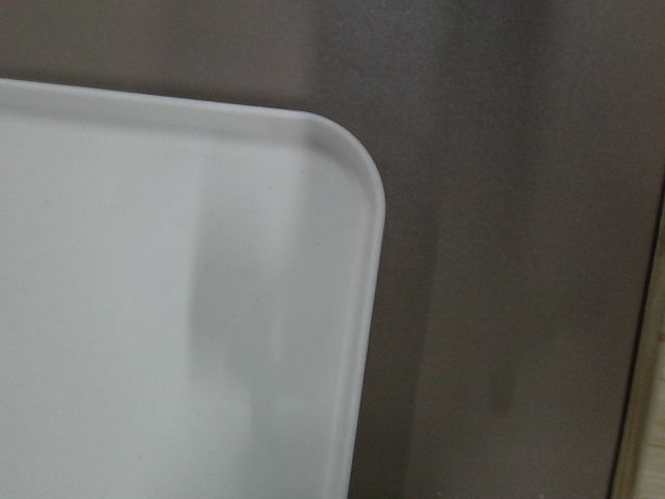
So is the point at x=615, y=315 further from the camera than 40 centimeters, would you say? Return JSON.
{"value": false}

